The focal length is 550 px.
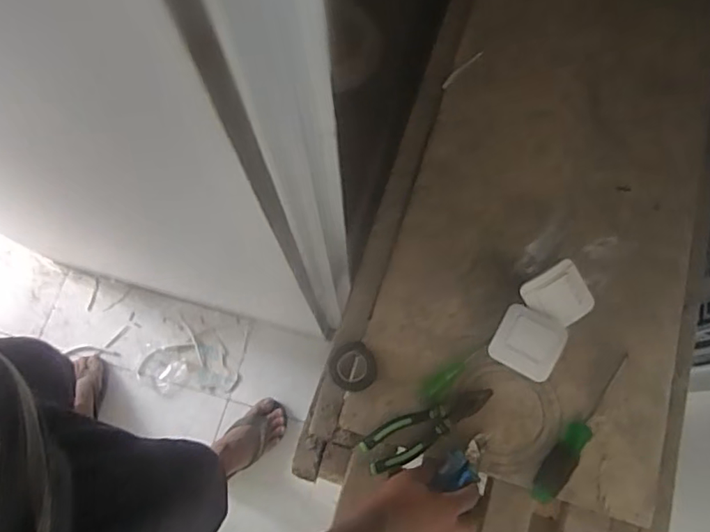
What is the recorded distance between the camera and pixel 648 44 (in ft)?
2.775

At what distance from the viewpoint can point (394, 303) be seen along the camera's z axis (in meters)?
0.749

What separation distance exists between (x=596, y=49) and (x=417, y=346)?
54.3 cm

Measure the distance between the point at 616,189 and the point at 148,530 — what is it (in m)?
0.755

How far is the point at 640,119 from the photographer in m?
0.816

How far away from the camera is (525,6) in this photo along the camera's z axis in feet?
2.778

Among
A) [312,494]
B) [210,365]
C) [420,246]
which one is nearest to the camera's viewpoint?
[420,246]

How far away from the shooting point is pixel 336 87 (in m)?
1.217

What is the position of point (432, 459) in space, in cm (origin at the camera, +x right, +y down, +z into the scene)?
(9.7, 24.1, 67.9)

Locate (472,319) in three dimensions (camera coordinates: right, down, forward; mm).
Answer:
(157, 72, 722)

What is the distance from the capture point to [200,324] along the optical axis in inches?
53.45

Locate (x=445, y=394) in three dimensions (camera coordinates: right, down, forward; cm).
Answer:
(11.6, 16.4, 69.3)

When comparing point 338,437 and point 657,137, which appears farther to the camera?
point 657,137

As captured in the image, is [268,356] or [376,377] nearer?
[376,377]

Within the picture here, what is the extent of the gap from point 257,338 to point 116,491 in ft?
2.453

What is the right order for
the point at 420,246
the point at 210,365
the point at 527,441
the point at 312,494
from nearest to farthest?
the point at 527,441 < the point at 420,246 < the point at 312,494 < the point at 210,365

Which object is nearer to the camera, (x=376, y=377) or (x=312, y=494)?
(x=376, y=377)

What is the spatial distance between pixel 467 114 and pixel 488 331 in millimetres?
333

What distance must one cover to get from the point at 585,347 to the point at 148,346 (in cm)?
98.6

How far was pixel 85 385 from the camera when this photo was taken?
1.262m

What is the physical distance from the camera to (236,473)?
1.221 metres

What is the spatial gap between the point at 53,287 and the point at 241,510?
710mm

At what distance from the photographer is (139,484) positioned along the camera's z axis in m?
0.655
